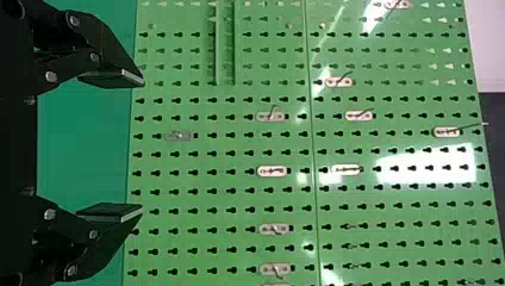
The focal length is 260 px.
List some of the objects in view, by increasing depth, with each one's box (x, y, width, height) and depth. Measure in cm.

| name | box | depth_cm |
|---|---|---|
| beige hook plate | [260, 263, 31, 13] | 74.0 |
| beige hook plate | [258, 224, 31, 11] | 75.6 |
| beige hook plate | [257, 166, 30, 12] | 76.4 |
| beige hook plate | [331, 164, 31, 12] | 77.7 |
| green perforated pegboard | [124, 0, 381, 286] | 78.1 |
| beige hook plate | [256, 112, 30, 11] | 79.1 |
| beige hook plate | [345, 111, 29, 11] | 80.1 |
| beige hook plate | [434, 128, 28, 10] | 80.4 |
| beige hook plate | [325, 77, 28, 10] | 81.5 |

